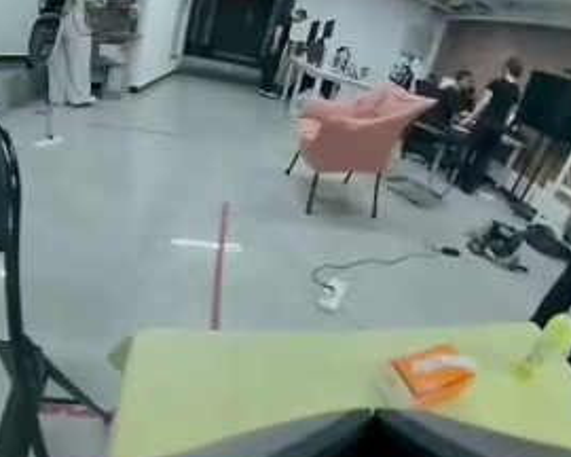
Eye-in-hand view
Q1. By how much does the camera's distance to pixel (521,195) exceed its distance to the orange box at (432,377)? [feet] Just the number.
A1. 9.2

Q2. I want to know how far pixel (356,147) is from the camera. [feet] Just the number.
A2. 5.9

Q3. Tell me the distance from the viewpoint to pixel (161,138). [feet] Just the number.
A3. 8.5

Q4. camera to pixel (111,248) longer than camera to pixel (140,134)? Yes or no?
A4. no

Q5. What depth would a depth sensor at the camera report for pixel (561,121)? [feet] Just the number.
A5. 8.6

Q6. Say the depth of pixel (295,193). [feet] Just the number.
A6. 7.1

